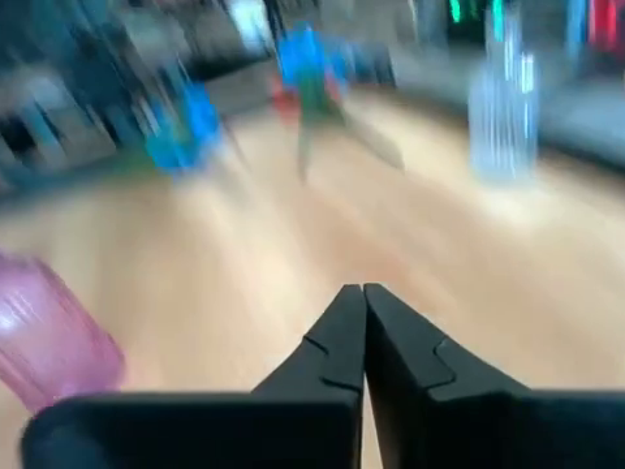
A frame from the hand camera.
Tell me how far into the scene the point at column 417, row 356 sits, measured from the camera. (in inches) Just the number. 2.8
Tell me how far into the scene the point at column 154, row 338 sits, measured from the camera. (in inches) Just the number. 12.6
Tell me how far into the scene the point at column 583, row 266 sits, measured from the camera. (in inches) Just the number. 10.5
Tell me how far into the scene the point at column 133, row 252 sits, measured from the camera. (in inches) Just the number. 16.6
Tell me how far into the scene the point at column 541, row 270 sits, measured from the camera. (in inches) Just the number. 10.8
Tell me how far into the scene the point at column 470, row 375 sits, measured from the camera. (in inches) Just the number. 2.4
